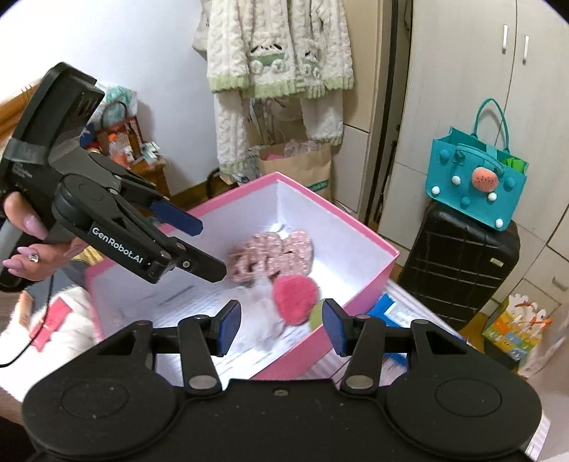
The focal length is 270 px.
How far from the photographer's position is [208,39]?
0.598 meters

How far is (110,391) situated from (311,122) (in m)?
1.178

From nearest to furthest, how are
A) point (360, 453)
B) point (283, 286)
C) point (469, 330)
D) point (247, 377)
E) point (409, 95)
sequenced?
1. point (360, 453)
2. point (247, 377)
3. point (283, 286)
4. point (409, 95)
5. point (469, 330)

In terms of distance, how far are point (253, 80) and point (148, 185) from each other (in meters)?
0.682

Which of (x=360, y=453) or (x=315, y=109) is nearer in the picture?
(x=360, y=453)

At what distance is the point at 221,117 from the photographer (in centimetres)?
82.0

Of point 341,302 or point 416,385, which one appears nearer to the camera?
point 416,385

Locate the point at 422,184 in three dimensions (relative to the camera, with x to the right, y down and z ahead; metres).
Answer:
(0.529, -0.232, 0.868)

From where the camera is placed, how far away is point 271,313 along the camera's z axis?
0.275m

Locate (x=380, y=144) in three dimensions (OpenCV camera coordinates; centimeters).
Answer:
(29.4, -30.1, 70.1)

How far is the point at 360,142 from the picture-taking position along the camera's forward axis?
1082mm

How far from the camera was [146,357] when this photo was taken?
6.9 cm

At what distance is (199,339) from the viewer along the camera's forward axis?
8.5 cm

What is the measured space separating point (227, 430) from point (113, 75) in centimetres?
138.0

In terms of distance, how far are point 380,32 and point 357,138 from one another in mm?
497

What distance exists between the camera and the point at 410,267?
839 millimetres

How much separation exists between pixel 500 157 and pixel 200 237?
826 millimetres

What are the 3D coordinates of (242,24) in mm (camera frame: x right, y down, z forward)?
(-111, -657, 571)

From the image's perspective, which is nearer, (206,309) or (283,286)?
(283,286)

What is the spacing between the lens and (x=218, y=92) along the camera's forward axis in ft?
2.359

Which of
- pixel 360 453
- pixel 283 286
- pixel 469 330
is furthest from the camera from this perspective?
pixel 469 330

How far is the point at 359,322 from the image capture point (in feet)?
0.347

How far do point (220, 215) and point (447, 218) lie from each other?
0.656 meters
